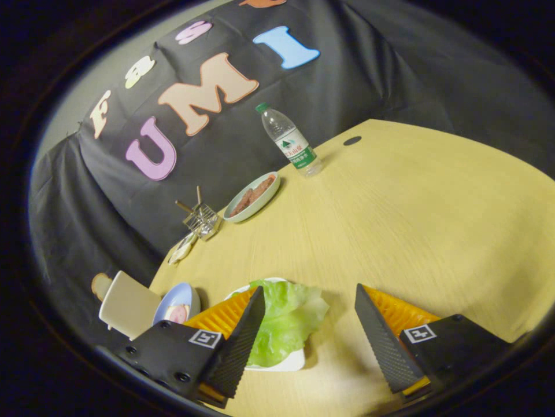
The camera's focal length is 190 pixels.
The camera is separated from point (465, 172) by 147 mm.
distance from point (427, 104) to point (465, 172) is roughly 721 mm
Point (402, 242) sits 157 mm from the camera.
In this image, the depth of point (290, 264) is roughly 246 mm.
